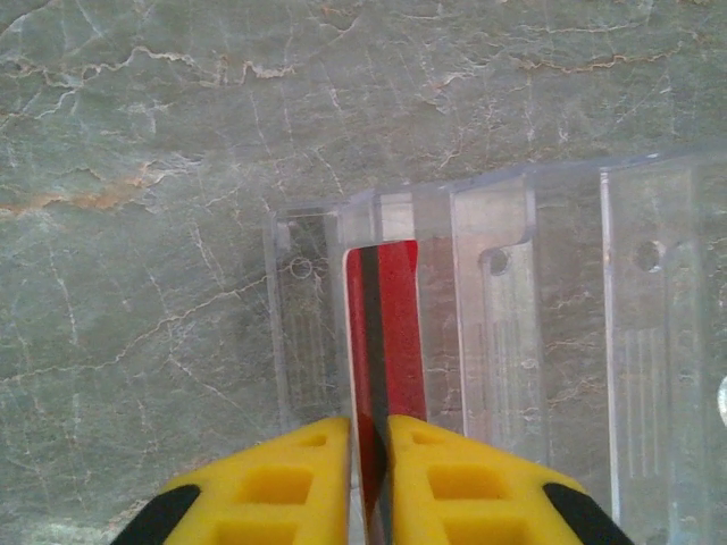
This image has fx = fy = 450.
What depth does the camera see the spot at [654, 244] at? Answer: Roughly 16.5 centimetres.
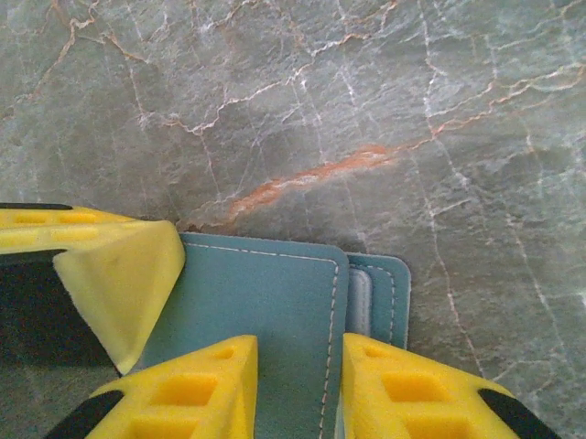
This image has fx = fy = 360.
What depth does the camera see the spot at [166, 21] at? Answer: Roughly 12.0 centimetres.
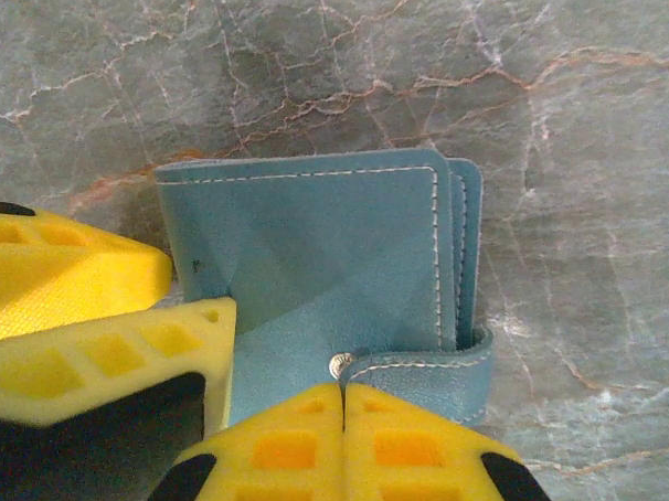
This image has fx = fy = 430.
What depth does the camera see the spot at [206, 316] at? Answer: Roughly 10.0 centimetres.
